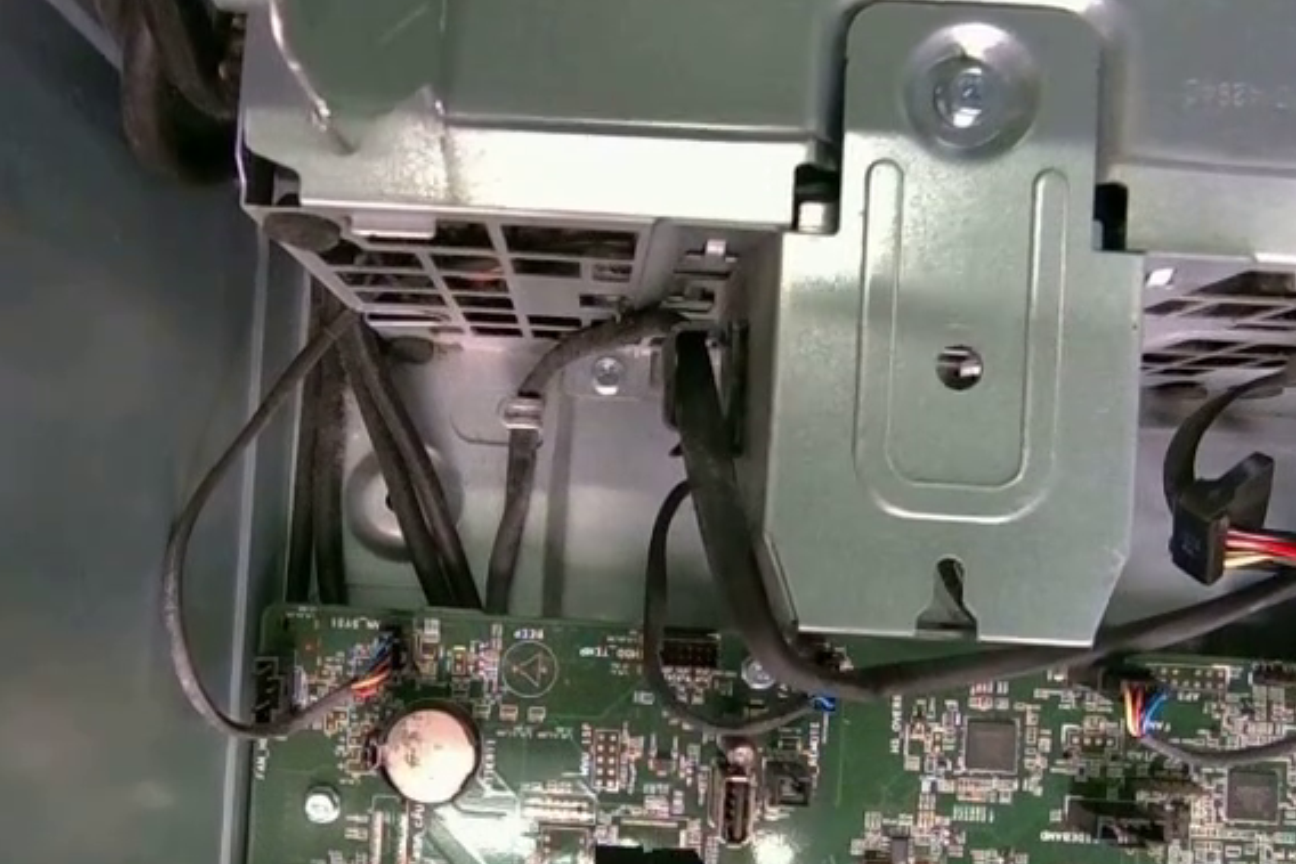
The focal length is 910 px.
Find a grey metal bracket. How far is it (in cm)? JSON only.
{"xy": [941, 422], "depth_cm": 11.7}
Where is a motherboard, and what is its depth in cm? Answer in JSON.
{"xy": [986, 833], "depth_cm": 19.7}
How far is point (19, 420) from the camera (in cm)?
11.6
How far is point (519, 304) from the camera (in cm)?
17.4
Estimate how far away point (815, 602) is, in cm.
11.7
